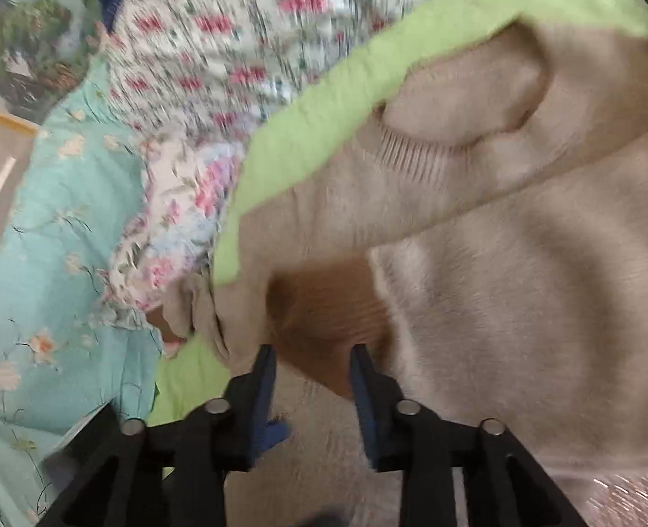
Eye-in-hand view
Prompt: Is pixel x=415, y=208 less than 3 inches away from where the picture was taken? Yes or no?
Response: no

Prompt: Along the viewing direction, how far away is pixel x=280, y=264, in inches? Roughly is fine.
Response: 10 inches

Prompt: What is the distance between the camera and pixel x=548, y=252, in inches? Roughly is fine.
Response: 4 inches

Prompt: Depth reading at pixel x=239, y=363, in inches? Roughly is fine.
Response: 10 inches

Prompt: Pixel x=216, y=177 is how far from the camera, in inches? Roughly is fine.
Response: 18 inches

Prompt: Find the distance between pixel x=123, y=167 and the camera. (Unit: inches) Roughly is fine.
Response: 18 inches

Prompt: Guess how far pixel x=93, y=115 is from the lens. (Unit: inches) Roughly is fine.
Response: 17 inches

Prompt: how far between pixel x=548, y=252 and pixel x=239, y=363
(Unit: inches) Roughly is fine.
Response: 11 inches

